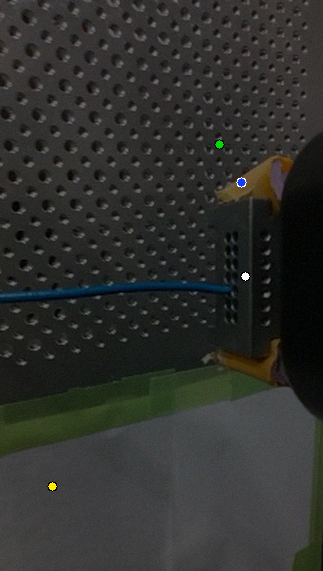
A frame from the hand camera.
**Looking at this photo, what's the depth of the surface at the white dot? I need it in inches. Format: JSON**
{"estimate_in": 4.4}

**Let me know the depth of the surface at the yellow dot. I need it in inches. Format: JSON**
{"estimate_in": 14.1}

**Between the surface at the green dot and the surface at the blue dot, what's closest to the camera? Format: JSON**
{"estimate": "surface at the blue dot"}

